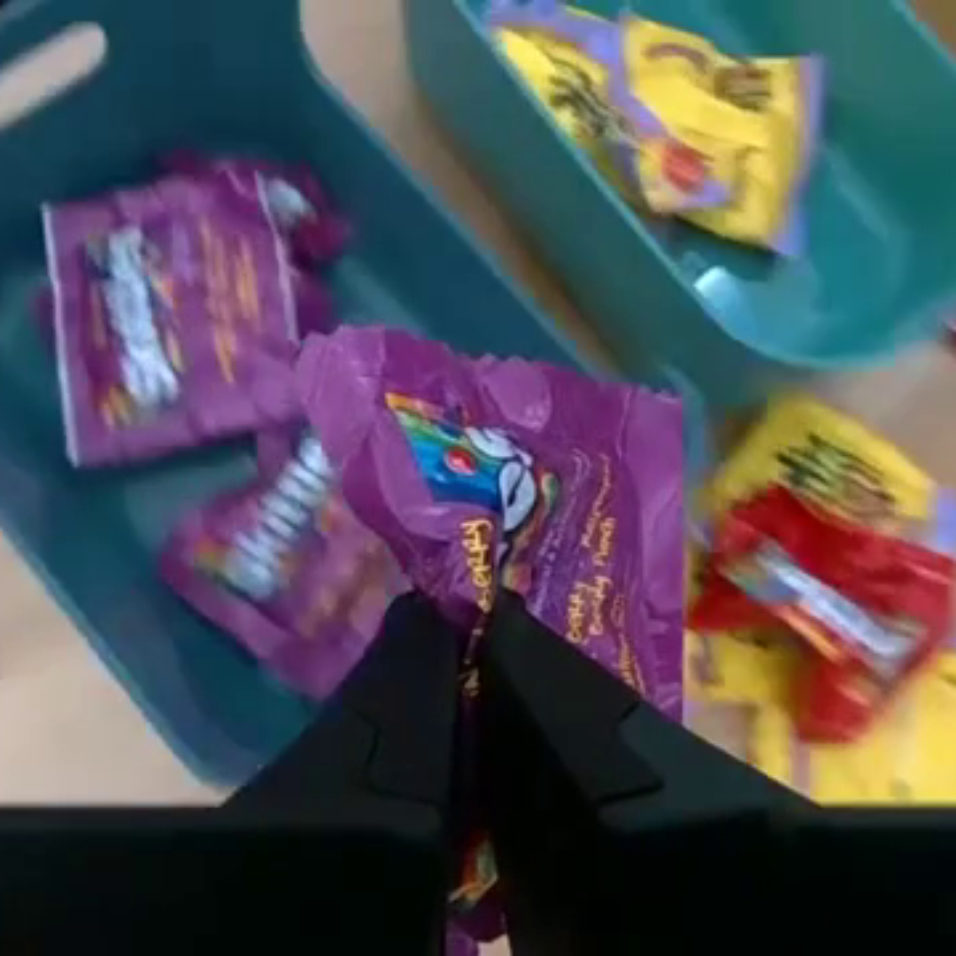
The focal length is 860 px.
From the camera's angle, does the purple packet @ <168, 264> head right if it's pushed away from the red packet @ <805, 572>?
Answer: No.
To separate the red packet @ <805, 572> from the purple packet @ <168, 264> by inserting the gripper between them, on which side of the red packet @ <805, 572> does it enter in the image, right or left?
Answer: Left.
